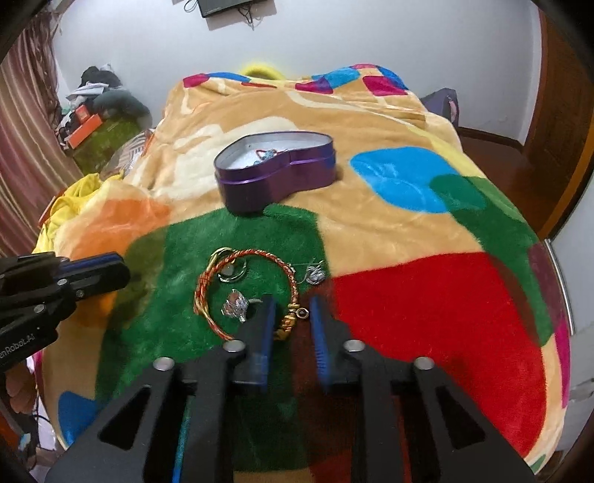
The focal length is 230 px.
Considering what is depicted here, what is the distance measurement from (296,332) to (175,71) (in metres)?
1.716

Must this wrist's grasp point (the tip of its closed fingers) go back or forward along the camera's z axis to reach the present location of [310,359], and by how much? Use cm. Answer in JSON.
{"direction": "back", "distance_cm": 3.3}

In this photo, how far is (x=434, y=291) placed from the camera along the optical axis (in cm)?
10.0

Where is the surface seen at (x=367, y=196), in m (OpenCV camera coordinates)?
(0.058, -0.037, 0.161)

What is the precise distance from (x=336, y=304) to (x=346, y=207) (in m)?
0.073

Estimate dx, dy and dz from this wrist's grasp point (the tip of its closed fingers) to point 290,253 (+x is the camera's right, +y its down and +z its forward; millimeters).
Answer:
(0, -32, 9)

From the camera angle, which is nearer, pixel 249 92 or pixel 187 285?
pixel 187 285

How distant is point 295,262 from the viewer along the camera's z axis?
5.25 inches

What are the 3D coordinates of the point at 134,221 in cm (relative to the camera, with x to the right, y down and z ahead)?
(-15.1, -2.3, 18.6)

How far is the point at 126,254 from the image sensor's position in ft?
0.492

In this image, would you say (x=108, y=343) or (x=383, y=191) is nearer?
(x=108, y=343)

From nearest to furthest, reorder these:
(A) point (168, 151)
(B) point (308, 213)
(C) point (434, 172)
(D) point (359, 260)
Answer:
(D) point (359, 260) < (B) point (308, 213) < (C) point (434, 172) < (A) point (168, 151)

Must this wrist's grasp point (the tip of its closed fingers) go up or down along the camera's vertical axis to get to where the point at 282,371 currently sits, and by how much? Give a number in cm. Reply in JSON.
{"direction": "down", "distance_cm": 2.2}

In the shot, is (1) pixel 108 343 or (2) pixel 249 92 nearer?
(1) pixel 108 343

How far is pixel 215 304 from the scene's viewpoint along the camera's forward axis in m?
0.125

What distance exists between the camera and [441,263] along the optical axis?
10.8cm

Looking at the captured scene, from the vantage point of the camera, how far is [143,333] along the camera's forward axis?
11.2 cm

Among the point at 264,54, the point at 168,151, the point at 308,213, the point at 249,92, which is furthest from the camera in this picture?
the point at 264,54

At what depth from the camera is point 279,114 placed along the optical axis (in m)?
0.277

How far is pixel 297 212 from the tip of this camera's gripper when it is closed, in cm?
6.1

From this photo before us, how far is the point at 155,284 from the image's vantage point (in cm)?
13.9

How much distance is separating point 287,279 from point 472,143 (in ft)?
5.989

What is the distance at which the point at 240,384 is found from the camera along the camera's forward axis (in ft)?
0.210

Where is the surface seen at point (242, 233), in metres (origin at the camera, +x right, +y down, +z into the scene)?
(-0.032, -0.009, 0.158)

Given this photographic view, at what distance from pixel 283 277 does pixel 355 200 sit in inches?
3.07

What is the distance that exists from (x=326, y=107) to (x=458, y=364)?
0.324 m

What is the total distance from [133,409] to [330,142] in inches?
7.68
